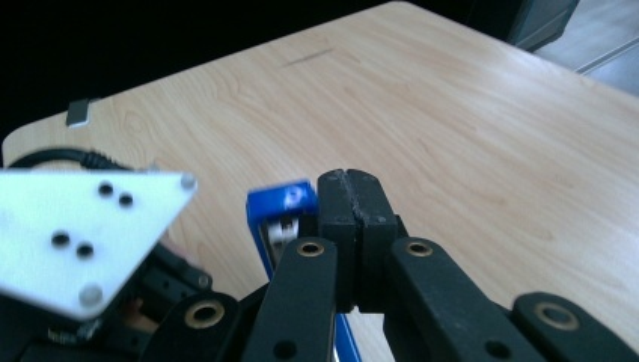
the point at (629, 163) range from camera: 12 in.
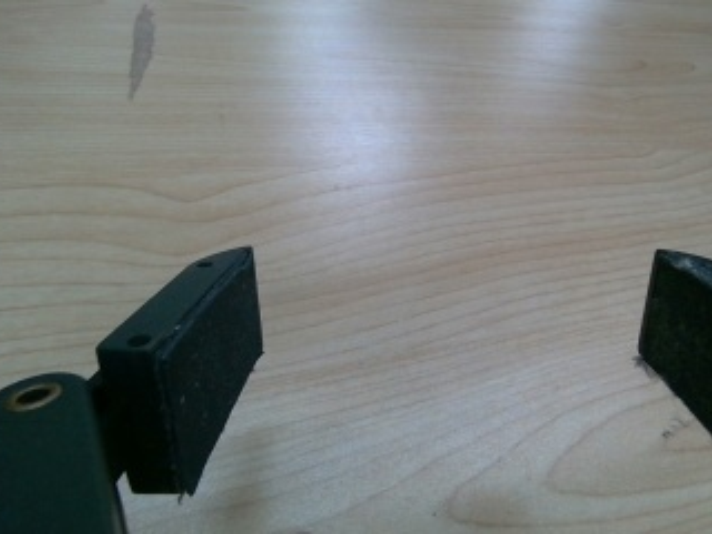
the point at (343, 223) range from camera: 7 in.
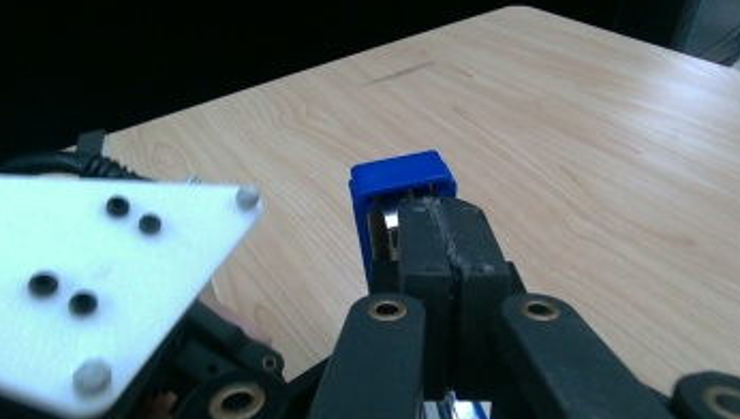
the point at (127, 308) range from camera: 3 in.
